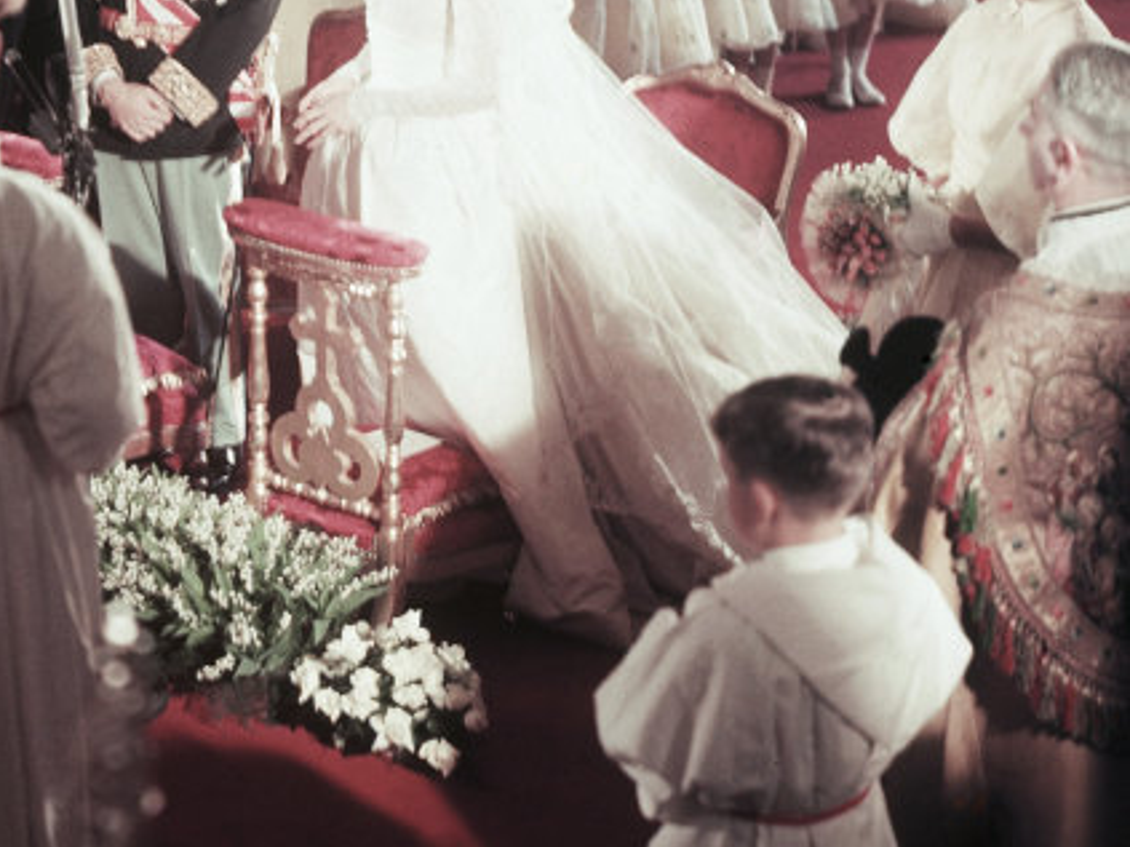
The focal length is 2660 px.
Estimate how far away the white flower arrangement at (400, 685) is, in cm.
478.9
